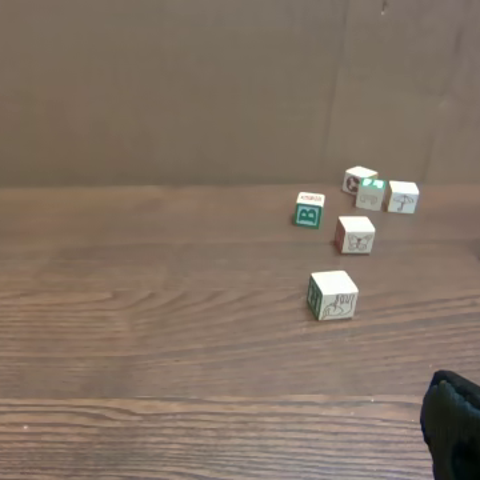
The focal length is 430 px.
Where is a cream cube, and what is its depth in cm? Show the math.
Pixel: (331, 295)
Endpoints: (307, 295), (356, 295)
Size in pixels = 356 - 307 = 49 px
Physical size ≈ 4.0 cm
Distance from the camera = focal length · physical size / size in pixels = 430 · 4.0 / 49 = 35.1 cm
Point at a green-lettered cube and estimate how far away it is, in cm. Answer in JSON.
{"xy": [372, 187], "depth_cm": 53.0}
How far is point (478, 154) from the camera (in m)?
0.598
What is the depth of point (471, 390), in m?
0.078
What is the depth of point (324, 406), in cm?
28.7
